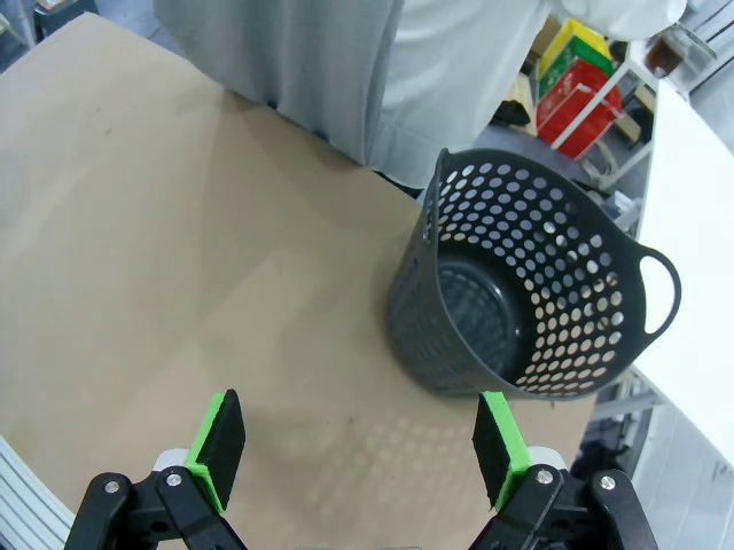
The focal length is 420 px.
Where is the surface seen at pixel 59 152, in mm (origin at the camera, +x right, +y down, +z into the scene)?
(-461, -200, 475)

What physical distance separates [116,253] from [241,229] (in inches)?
6.50

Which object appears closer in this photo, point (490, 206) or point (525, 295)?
point (490, 206)

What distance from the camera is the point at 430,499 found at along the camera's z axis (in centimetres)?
44.0

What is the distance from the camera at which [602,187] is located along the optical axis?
2.090m

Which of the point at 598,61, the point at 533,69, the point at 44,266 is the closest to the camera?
the point at 44,266

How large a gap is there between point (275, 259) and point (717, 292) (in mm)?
959

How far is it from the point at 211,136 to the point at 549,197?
0.455 meters

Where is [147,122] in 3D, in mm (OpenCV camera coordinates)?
(-329, -247, 526)

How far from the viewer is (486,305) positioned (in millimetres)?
544

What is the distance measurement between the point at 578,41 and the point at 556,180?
203.5cm

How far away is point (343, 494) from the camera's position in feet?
1.382

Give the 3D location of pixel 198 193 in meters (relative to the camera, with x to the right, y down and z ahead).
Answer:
(-0.222, -0.124, 0.506)

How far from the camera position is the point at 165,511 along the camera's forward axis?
0.083m

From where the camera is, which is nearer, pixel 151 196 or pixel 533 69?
pixel 151 196

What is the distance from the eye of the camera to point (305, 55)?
0.420m

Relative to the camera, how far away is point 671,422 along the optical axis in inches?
56.84

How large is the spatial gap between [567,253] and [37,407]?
65.1cm

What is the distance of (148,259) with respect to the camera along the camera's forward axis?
1.509 feet

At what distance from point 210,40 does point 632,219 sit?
1593 mm

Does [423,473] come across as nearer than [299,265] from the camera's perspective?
Yes

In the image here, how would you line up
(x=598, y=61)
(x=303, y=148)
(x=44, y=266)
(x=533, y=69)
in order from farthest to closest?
(x=533, y=69)
(x=598, y=61)
(x=303, y=148)
(x=44, y=266)

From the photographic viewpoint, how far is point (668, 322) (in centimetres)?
31.3
